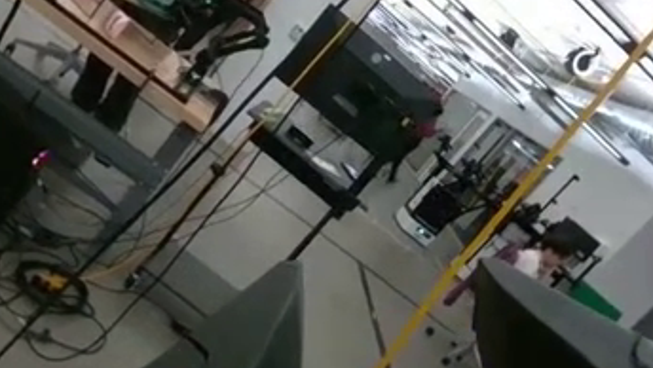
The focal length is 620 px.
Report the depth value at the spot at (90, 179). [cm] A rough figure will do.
Roughly 261 centimetres
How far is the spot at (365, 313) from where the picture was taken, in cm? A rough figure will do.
Roughly 417 centimetres
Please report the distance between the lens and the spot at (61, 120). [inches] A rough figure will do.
Roughly 87 inches
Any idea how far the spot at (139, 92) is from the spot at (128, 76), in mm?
Roughly 85 millimetres
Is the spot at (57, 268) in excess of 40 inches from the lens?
Yes
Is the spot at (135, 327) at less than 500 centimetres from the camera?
Yes
